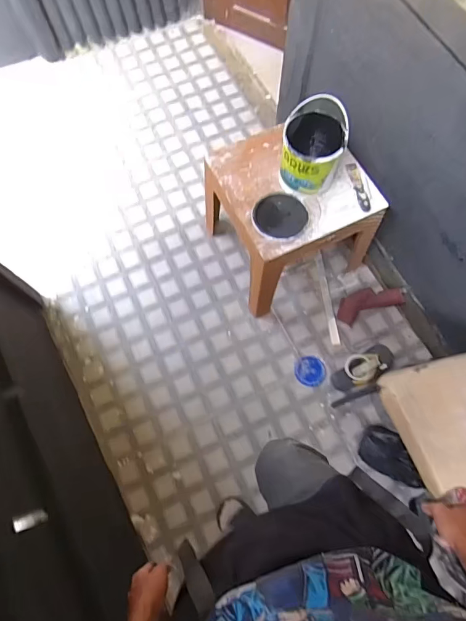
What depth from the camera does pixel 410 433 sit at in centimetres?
98.8

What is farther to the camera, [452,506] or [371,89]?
[371,89]

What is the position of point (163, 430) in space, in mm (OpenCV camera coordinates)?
(-257, 443, 1457)

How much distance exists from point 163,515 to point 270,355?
0.681 metres

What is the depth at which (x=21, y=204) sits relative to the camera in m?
1.703

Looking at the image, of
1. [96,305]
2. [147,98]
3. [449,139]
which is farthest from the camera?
[147,98]

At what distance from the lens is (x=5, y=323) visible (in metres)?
1.107

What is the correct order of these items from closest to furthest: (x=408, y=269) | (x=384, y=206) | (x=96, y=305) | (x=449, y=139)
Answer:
(x=449, y=139) → (x=384, y=206) → (x=408, y=269) → (x=96, y=305)

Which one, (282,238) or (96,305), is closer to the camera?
(282,238)

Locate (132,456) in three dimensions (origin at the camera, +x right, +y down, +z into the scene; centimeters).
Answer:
(-36.2, 52.5, 142.2)

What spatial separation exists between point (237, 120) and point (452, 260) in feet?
4.111

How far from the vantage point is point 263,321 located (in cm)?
160.0

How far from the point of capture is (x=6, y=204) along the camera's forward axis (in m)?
1.683

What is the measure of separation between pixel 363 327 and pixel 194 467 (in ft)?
2.715

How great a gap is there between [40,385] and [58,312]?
54.4 centimetres

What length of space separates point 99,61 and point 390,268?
6.056ft

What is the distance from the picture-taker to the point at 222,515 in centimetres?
132.8

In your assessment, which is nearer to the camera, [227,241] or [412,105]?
[412,105]

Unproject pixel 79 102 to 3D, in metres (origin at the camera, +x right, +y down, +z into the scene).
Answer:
(-0.795, -1.080, 2.058)

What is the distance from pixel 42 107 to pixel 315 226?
1661 mm

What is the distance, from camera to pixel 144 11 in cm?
208.4

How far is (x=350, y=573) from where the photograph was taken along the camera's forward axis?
347 millimetres

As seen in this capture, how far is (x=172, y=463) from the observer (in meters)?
1.420
